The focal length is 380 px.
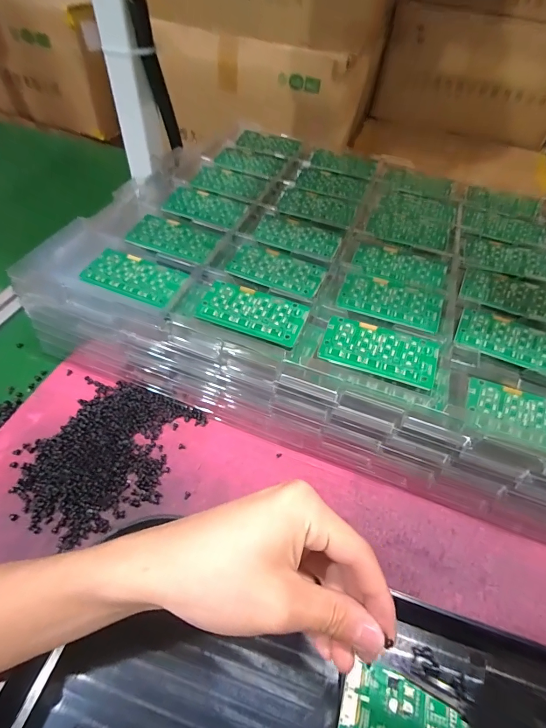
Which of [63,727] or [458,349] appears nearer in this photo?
[63,727]

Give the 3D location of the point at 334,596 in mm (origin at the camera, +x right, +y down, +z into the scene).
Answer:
(31, 116, 187)

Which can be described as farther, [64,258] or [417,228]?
[417,228]

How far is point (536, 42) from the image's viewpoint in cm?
98.7

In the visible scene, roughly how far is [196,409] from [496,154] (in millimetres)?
1236

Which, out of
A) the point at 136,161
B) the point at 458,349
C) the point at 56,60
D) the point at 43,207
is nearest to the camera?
the point at 458,349

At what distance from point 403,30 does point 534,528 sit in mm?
1294

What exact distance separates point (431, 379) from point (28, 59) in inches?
44.17

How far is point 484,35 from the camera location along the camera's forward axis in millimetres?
1010

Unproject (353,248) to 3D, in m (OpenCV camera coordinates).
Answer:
(0.088, -0.126, 0.409)

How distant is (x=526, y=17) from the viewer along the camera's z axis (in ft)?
3.30

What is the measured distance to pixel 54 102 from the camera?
3.034 ft

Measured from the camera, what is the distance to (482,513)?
1.069 feet

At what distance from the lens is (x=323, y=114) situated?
813mm

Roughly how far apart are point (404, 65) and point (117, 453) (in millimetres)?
1317

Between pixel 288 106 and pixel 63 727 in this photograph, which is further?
pixel 288 106

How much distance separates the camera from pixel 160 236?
1.293ft

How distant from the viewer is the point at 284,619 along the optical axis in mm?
171

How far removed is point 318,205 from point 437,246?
0.492ft

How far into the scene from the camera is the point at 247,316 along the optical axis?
1.086 ft

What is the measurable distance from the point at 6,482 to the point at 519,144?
1.49m

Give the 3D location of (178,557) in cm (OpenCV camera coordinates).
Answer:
(-4.4, 9.0, 17.4)

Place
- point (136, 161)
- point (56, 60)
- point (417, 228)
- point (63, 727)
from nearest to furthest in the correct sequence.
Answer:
1. point (63, 727)
2. point (417, 228)
3. point (136, 161)
4. point (56, 60)
